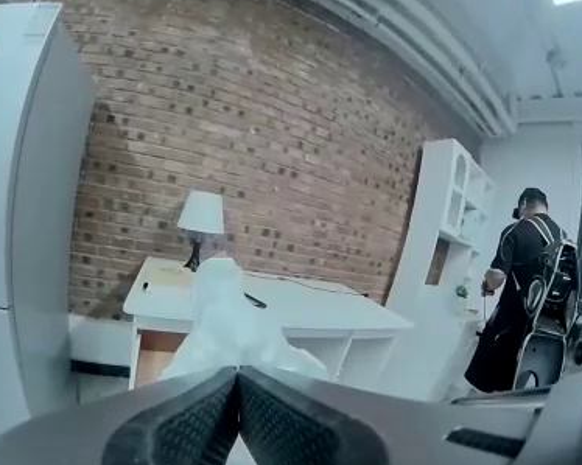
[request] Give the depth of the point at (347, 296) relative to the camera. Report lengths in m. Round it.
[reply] approx. 1.3 m
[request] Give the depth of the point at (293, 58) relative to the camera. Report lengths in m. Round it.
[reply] approx. 1.2 m
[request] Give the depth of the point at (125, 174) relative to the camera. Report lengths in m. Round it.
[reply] approx. 0.9 m
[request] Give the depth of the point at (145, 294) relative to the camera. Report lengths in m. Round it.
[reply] approx. 0.6 m
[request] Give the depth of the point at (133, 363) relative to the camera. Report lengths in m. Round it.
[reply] approx. 0.5 m
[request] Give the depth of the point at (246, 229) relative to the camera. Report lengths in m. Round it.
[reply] approx. 1.3 m
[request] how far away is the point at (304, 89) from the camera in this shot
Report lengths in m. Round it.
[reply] approx. 1.3 m
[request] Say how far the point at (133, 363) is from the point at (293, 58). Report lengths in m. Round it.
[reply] approx. 1.7 m
